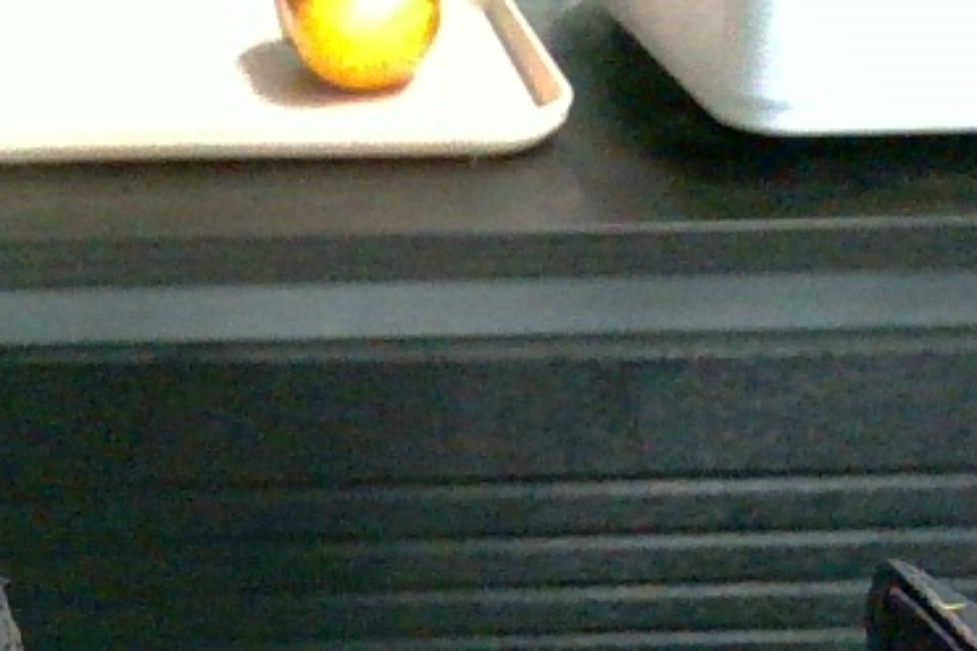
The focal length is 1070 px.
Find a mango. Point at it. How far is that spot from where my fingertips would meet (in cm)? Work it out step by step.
Where the fingertips would meet: at (432, 601), depth ≈ 10.0 cm
Mango: at (354, 3), depth ≈ 37.0 cm
Ahead = object depth - fingertip depth = 37.0 - 10.0 = 27.0 cm
Right of the fingertips ≈ -0.4 cm
Down from the fingertips ≈ -14.7 cm
Total distance = sqrt(ahead^2 + right^2 + down^2) = sqrt(27.0^2 + (-0.4)^2 + (-14.7)^2) = 30.7 cm
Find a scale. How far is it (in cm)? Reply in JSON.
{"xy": [872, 19], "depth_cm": 29.0}
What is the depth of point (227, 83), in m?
0.42
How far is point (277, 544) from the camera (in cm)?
34.2
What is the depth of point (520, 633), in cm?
36.3
